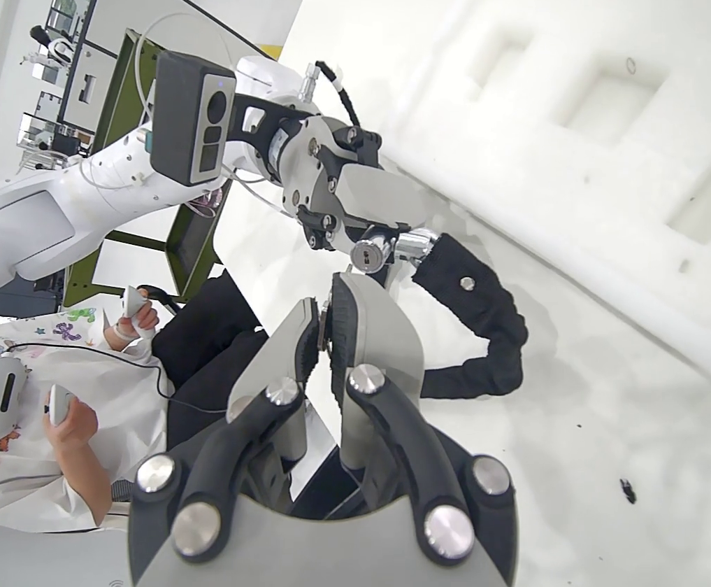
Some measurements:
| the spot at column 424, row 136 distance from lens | 29.4 cm |
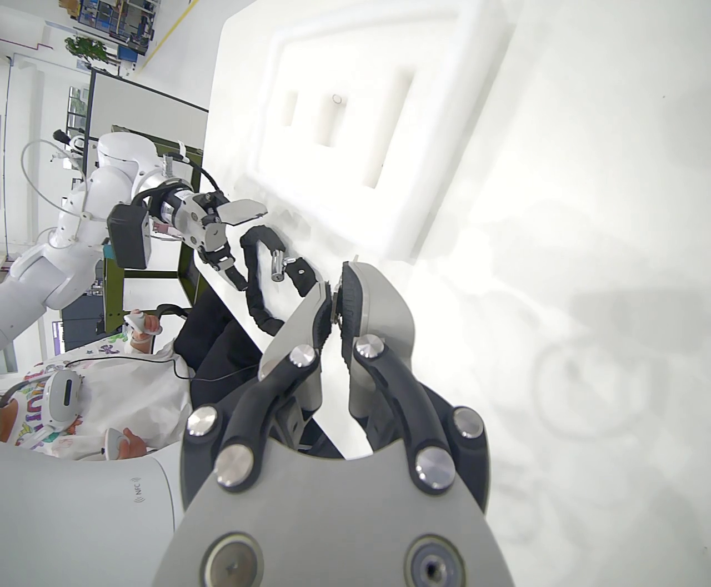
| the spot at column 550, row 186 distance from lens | 17.3 cm |
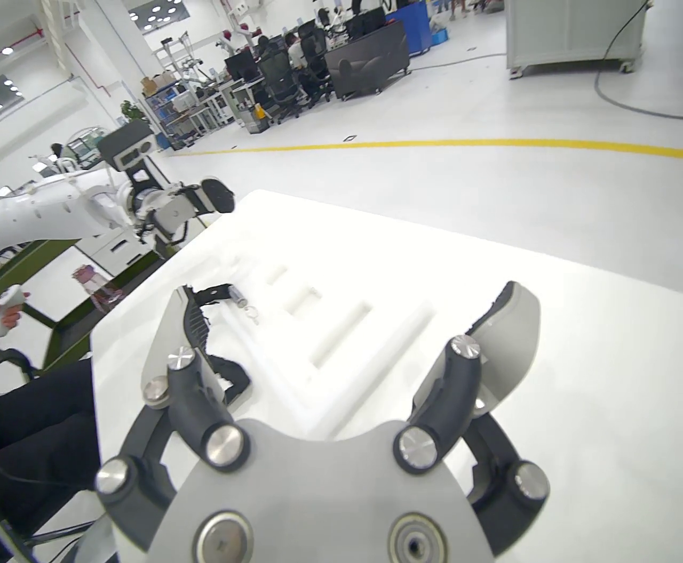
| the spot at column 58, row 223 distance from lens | 40.4 cm |
